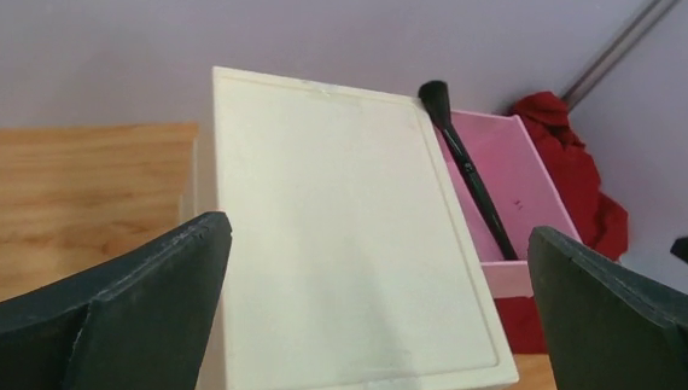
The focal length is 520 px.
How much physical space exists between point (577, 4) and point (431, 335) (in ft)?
1.938

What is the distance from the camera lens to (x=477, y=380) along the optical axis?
297mm

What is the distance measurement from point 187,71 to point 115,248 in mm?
196

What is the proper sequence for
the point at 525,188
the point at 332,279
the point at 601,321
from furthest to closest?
the point at 525,188, the point at 332,279, the point at 601,321

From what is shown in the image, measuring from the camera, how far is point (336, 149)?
360 mm

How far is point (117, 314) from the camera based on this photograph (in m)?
0.090

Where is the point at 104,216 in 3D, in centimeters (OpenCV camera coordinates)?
(-23.6, 2.1, 53.2)

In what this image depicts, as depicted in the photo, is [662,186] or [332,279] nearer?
[332,279]

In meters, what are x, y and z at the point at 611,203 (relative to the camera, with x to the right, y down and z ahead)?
(0.443, 0.014, 0.833)

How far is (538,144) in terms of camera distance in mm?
778

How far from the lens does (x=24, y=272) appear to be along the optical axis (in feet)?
1.572

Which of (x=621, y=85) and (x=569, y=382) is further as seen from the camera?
(x=621, y=85)

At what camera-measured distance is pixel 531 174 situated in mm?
453

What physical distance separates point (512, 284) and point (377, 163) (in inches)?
5.83

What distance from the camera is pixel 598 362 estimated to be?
3.90 inches

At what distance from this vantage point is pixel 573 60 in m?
0.813

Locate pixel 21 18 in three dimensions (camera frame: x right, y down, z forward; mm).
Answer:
(-275, -151, 452)

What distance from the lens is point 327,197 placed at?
1.097 feet

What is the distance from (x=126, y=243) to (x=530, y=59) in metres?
0.608

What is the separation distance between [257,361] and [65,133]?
0.420 metres

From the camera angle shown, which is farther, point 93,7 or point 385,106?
point 93,7

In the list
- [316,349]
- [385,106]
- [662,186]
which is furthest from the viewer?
[662,186]

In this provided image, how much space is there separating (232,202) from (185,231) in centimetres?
18.2
